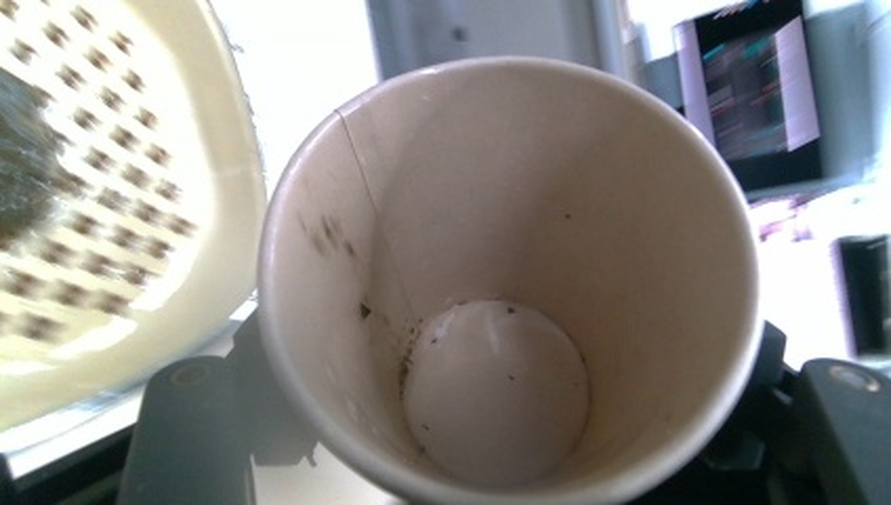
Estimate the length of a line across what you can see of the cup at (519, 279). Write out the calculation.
Actual size ≈ 7.2 cm
Edges: (261, 279), (755, 279)
Apparent size = 755 - 261 = 494 px
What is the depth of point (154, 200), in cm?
15.4
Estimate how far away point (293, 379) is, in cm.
6.0
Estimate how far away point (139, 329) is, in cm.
14.2
